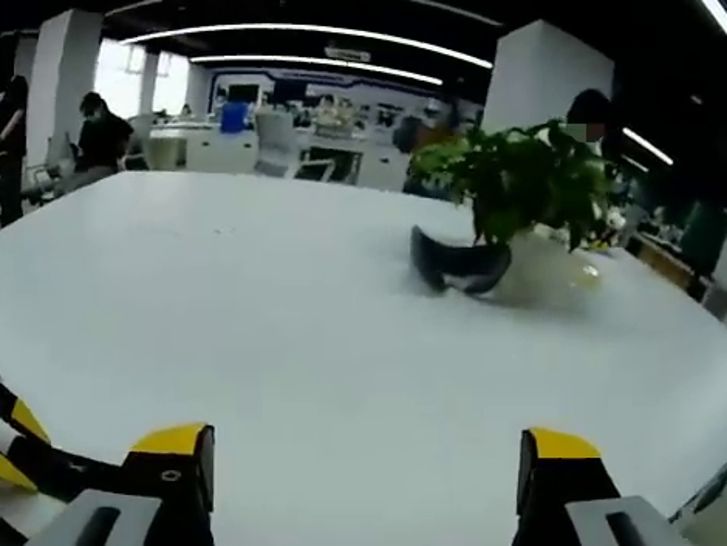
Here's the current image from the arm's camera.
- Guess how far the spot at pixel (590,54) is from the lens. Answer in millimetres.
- about 1999 mm
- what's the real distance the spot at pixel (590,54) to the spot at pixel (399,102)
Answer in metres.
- about 3.121 m
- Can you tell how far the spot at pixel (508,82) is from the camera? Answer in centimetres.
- about 268.2 cm
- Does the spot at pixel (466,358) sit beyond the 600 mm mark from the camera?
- no
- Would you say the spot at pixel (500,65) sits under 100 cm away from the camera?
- no
